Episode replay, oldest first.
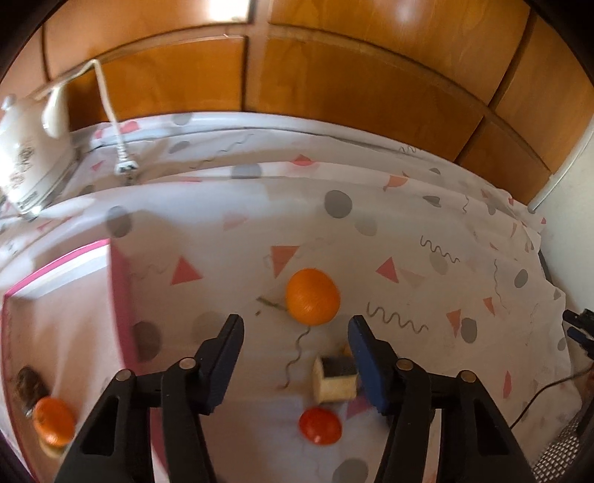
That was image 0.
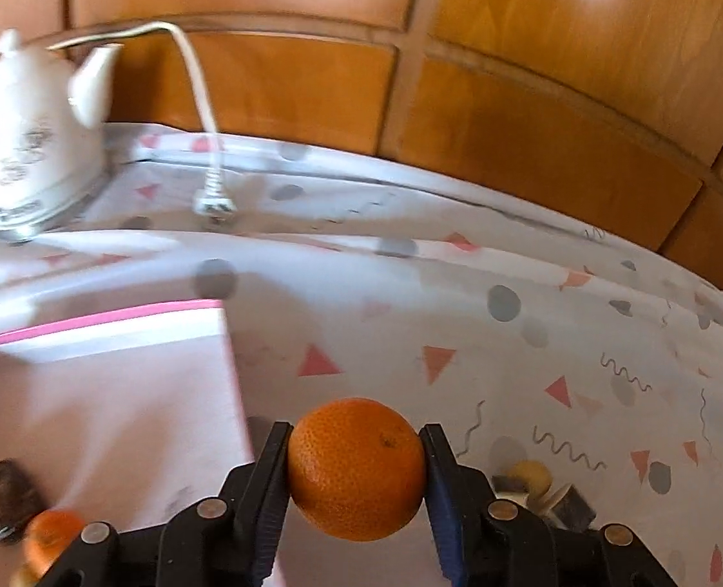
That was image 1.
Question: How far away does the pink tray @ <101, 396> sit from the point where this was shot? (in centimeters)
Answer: 19.1 cm

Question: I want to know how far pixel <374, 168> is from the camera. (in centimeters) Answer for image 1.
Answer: 37.4 cm

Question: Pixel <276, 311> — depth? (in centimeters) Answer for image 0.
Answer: 16.9 cm

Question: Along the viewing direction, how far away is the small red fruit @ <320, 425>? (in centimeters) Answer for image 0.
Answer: 11.2 cm

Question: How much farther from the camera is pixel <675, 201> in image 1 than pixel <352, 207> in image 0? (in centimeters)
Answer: 13.3 cm

